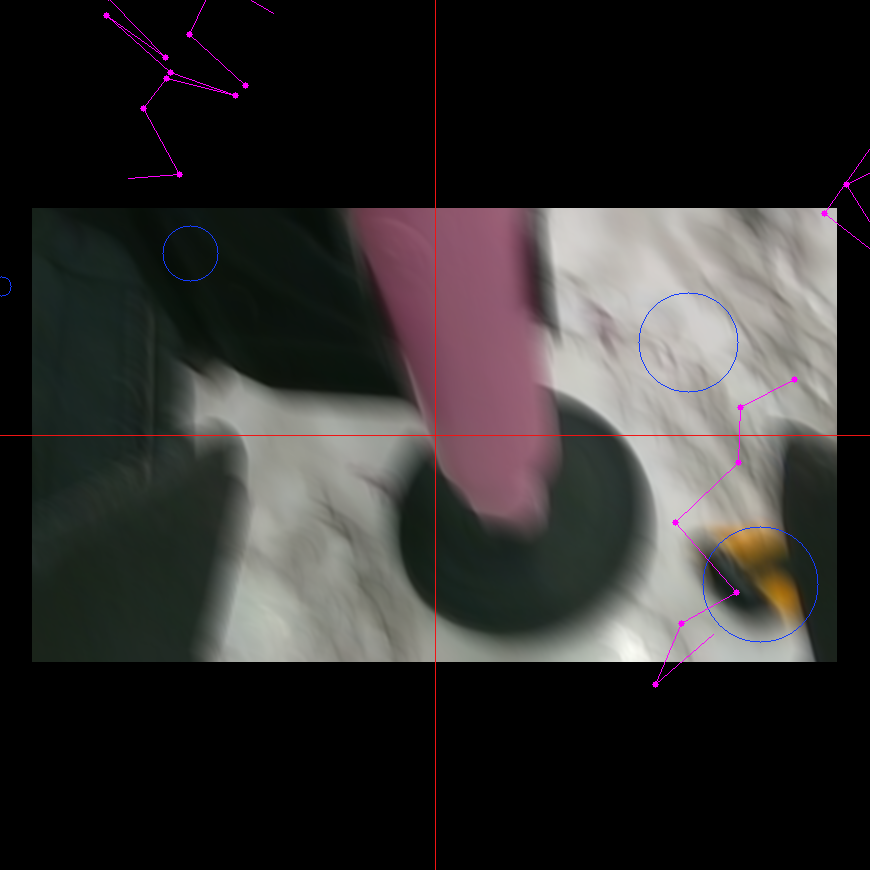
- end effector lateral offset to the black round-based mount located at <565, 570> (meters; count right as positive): 0.018
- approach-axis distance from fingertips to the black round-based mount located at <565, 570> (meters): 0.086
